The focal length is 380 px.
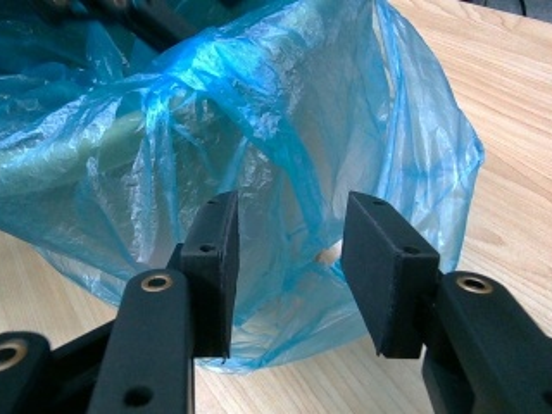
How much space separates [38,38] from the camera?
0.23 m

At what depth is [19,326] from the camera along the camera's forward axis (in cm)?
29.5

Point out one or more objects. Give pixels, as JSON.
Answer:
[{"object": "hanging bag", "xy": [150, 130]}]

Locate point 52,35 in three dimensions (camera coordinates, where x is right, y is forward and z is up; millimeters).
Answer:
(-144, 232, 111)

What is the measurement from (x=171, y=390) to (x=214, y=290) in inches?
1.08

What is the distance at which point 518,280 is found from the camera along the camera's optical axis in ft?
0.81

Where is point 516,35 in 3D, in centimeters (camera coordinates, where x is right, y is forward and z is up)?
(24.3, 39.1, 17.4)

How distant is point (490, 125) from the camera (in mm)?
329

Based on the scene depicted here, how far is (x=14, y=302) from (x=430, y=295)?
1.161 ft

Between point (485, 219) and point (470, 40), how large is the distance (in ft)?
0.74

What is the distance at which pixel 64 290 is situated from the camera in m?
0.31

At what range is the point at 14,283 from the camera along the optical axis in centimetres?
32.3

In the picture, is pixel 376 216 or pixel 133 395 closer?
pixel 133 395

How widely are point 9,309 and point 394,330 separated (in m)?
0.34

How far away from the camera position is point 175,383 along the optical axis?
0.05m

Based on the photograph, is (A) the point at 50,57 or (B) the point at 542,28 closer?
(A) the point at 50,57

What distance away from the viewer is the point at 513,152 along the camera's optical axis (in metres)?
0.31

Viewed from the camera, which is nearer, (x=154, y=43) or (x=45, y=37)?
(x=154, y=43)
